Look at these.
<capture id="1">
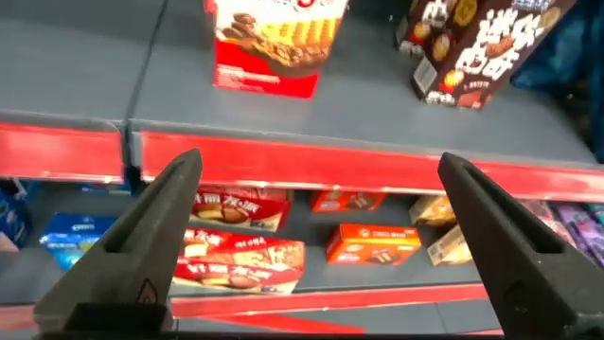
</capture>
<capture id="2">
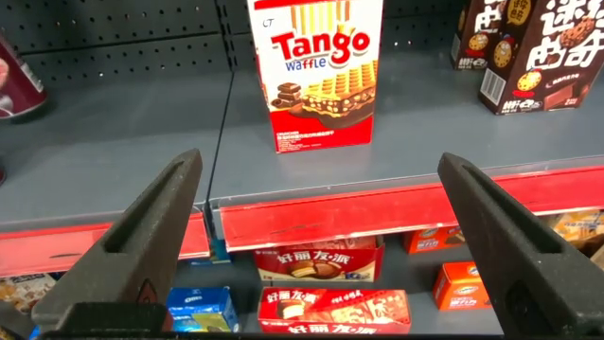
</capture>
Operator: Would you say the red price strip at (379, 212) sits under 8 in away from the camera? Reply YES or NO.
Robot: NO.
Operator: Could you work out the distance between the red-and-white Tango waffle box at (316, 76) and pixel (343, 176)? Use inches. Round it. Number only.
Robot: 4
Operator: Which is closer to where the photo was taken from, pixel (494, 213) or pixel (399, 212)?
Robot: pixel (494, 213)
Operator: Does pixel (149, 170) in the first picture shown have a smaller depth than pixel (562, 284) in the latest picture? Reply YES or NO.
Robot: NO.
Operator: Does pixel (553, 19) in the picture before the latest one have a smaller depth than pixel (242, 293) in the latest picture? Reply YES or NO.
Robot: YES.
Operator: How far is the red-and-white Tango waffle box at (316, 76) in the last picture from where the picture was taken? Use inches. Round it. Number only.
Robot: 11
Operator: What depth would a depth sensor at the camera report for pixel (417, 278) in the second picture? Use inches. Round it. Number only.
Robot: 25
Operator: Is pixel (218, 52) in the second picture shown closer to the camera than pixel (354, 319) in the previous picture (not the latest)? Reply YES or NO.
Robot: YES.
